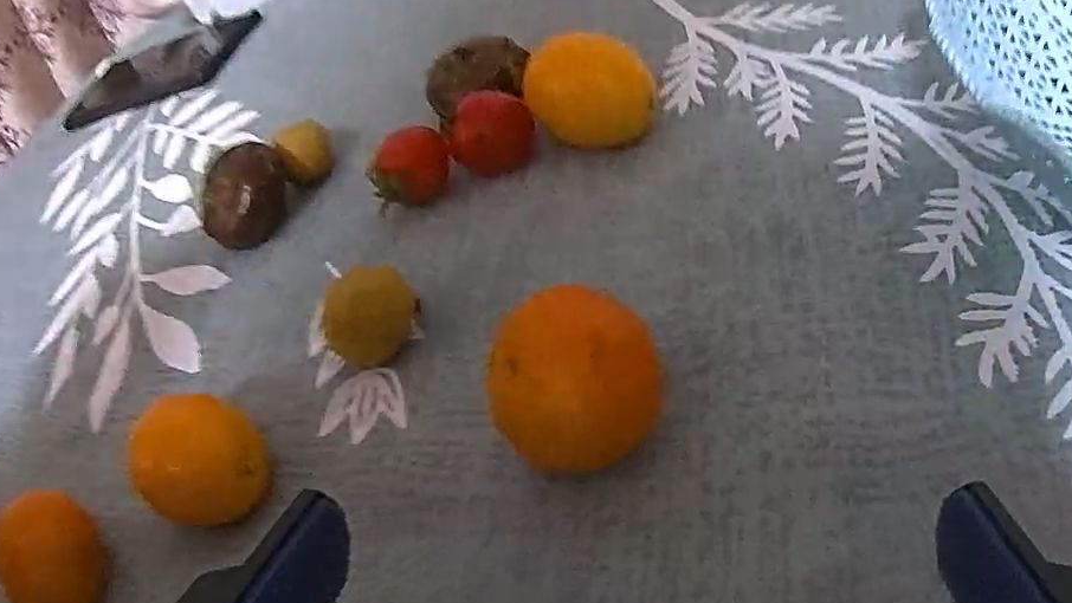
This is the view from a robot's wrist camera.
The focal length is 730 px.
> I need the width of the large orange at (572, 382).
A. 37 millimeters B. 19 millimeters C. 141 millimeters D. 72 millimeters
A
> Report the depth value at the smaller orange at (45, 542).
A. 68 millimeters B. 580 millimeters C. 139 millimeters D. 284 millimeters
C
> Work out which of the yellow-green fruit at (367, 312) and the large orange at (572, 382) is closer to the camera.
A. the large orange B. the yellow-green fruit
A
